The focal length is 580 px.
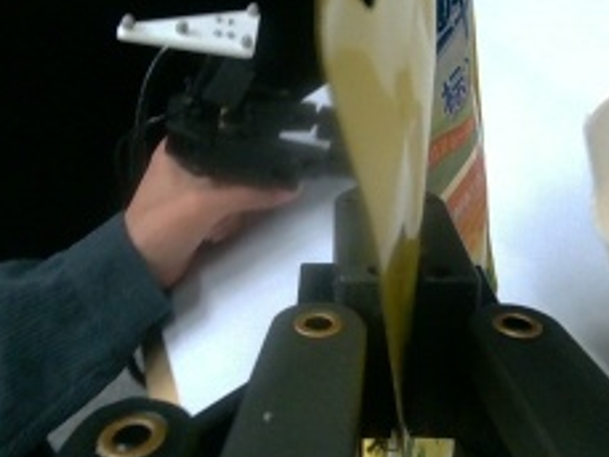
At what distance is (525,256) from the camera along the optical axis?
0.997 ft

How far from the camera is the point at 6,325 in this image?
0.36 meters

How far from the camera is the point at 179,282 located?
42.7 cm

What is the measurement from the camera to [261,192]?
14.46 inches

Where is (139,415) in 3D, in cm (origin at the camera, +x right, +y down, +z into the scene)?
(-1.7, 1.9, 6.1)

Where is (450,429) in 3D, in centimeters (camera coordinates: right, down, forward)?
(2.1, 2.9, 8.4)

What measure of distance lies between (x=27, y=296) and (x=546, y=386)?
1.191ft

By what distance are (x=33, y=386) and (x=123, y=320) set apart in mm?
67

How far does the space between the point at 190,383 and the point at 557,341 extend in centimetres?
31.6

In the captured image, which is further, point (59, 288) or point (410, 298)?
point (59, 288)

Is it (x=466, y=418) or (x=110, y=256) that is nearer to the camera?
(x=466, y=418)

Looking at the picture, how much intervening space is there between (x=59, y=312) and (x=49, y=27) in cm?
54.2

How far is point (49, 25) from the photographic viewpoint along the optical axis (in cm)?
76.4

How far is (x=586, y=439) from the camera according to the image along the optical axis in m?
0.05

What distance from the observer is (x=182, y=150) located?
1.130 feet

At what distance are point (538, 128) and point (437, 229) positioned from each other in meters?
0.30

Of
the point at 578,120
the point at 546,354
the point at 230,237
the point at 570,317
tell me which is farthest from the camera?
the point at 230,237

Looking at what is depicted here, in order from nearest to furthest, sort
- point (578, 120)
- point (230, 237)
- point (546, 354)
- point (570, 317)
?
point (546, 354), point (570, 317), point (578, 120), point (230, 237)

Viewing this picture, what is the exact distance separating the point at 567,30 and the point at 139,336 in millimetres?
367

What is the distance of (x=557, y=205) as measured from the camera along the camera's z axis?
1.031ft

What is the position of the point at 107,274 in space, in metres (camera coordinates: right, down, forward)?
(-0.124, 0.029, 0.371)

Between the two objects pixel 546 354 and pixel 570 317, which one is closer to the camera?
pixel 546 354

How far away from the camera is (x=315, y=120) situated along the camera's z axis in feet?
1.31
